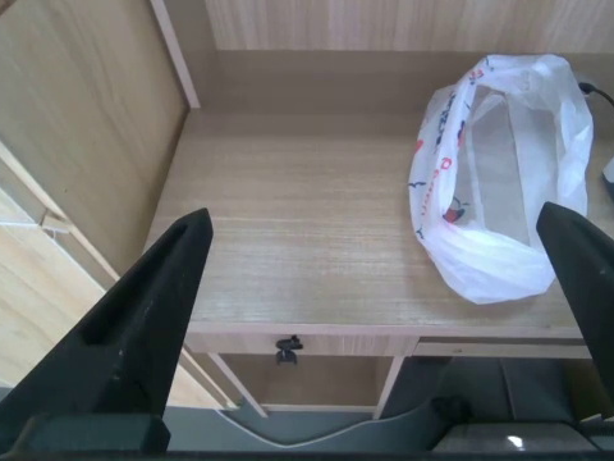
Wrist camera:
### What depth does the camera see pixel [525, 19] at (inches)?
24.9 inches.

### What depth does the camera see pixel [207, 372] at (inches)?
32.3 inches.

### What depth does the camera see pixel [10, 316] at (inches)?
23.0 inches.

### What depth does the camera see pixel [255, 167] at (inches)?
21.9 inches.

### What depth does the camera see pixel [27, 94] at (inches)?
13.8 inches.

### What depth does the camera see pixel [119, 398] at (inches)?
3.1 inches.

